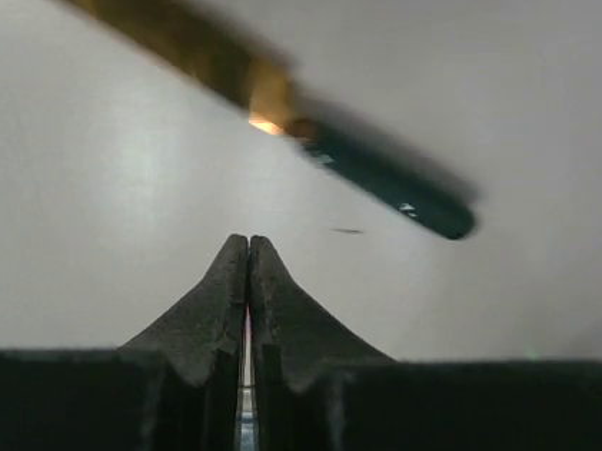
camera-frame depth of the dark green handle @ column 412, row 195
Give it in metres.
About 0.180 metres.
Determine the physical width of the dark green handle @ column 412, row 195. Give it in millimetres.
About 12 millimetres.
